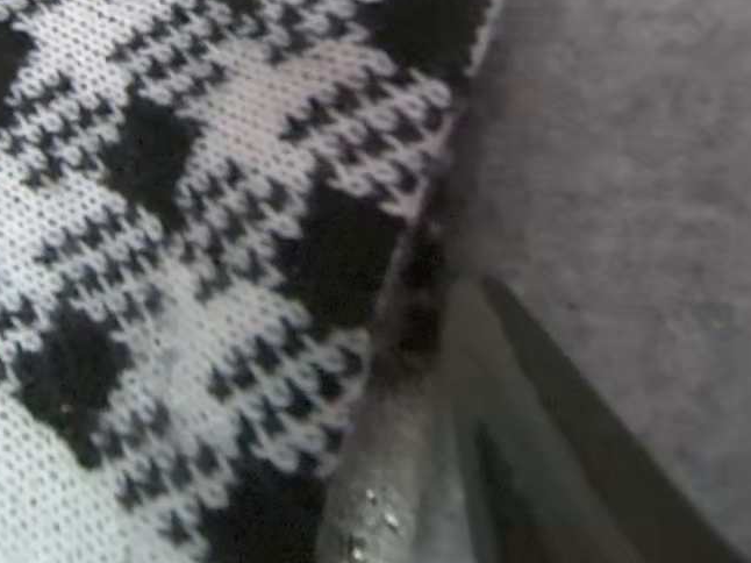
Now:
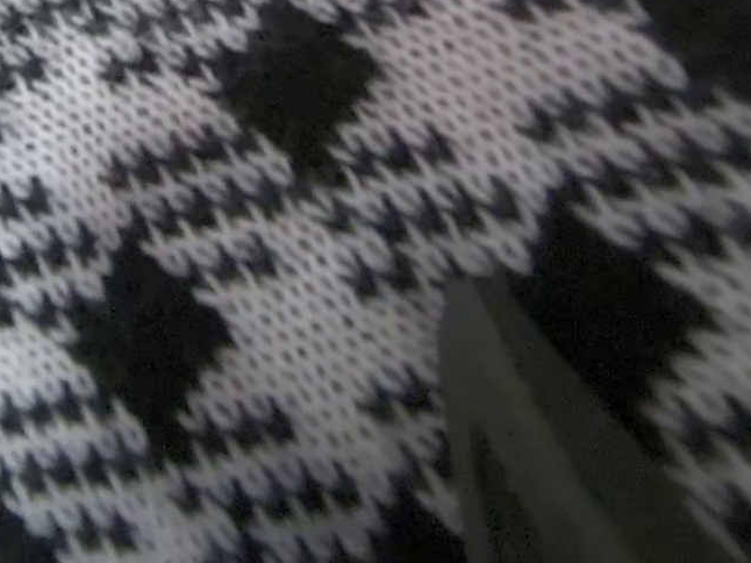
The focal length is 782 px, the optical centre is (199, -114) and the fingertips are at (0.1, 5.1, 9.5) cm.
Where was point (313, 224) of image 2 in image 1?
out of view
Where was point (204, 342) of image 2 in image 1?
[19, 51]
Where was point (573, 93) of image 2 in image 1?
out of view
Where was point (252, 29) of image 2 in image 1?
out of view
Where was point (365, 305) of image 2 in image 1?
[109, 2]
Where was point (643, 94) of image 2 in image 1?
out of view
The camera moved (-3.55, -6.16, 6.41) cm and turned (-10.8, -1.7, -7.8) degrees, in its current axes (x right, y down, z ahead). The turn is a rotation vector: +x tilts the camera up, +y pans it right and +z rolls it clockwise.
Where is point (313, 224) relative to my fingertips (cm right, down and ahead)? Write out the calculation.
Match in image 1: out of view, so can't triangulate
Estimated depth: about 10.9 cm
Right of the camera: about 1.6 cm
Down from the camera: about 4.4 cm
From the fingertips = (right, down, depth) - fingertips = (1.6, 4.4, 10.9) - (0.1, 5.1, 9.5) = (1.5, -0.7, 1.4) cm
If I closed now, would that point be between the fingertips? no
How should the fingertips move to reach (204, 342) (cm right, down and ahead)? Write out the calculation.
Match in image 1: (19, 51)
Lens distortion: small
Corrected for the turn = (19, 51) rotated by (10.8, 1.7, 7.8) degrees = (36, -122)
Disparity in y = -122 - 342 = -464 px
Pixels from centre = -122 - (-114) = -8 px
Depth = (focal length * move down - pixels from centre * move ahead) / disparity = (782 * (-6.16) - (-8) * 6.41) / (-464) = (-4817.12 - (-51.28)) / (-464) = -4765.84 / (-464) = 10.3 cm
Right of the camera: about 0.1 cm
Down from the camera: about 5.6 cm
From the fingertips = (right, down, depth) - fingertips = (0.1, 5.6, 10.3) - (0.1, 5.1, 9.5) = (0.0, 0.5, 0.8) cm
If I closed now, would that point be between the fingertips? yes
